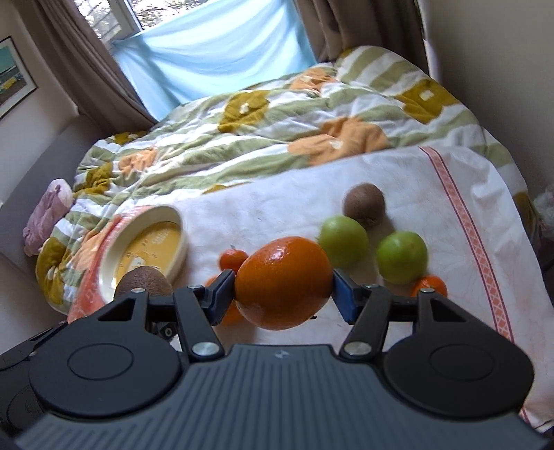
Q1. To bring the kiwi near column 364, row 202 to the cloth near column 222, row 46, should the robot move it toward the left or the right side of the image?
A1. left

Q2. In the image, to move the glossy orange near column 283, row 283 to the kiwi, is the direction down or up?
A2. up

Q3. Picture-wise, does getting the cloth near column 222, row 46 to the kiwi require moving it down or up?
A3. down

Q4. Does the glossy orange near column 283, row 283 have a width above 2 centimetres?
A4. yes

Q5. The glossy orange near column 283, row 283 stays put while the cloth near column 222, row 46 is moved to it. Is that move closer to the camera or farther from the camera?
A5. closer

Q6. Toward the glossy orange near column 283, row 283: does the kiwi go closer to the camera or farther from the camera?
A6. closer

